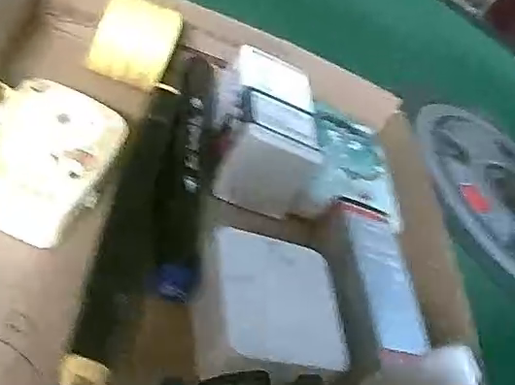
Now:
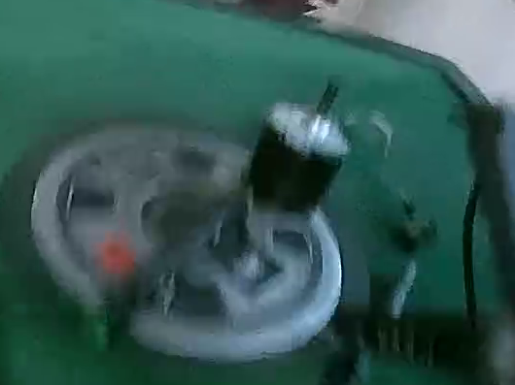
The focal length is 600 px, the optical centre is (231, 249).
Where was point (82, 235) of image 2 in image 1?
[452, 169]
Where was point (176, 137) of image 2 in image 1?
[495, 130]
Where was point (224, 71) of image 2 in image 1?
[513, 95]
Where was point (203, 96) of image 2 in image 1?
[504, 108]
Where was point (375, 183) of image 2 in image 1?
out of view
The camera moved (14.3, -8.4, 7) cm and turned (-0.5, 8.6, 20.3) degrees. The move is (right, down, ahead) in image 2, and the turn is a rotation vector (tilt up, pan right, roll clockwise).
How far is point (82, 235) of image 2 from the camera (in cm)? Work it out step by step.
In image 1: (452, 169)
Lens distortion: too large to triangulate
Estimated depth ≈ 31.8 cm
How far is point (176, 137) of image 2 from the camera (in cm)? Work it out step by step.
In image 1: (495, 130)
Lens distortion: too large to triangulate
Estimated depth ≈ 42.1 cm
